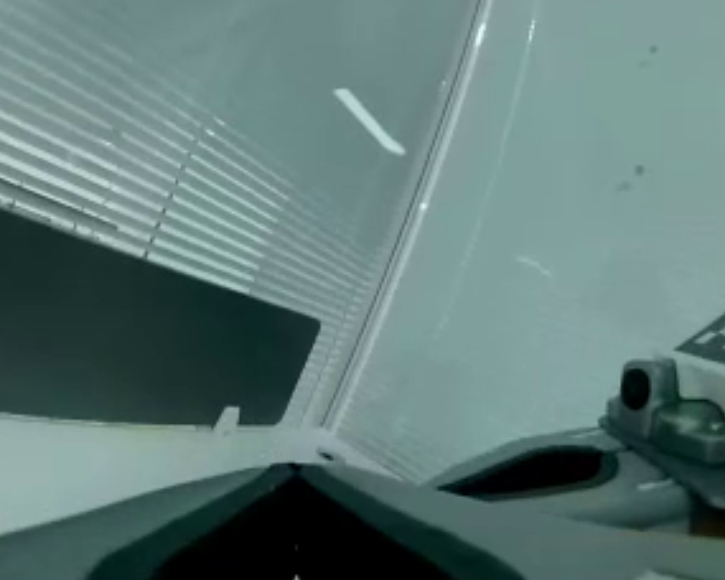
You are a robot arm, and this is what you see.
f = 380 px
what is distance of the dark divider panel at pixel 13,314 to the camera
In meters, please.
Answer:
about 0.318 meters
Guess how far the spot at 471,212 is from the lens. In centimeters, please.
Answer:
about 91.7 centimeters
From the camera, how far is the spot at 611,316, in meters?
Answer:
about 0.719 meters
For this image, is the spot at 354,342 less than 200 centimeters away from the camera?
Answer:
yes
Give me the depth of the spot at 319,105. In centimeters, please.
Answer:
about 65.9 centimeters
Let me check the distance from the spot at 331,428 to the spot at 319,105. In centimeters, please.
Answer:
about 73.9 centimeters
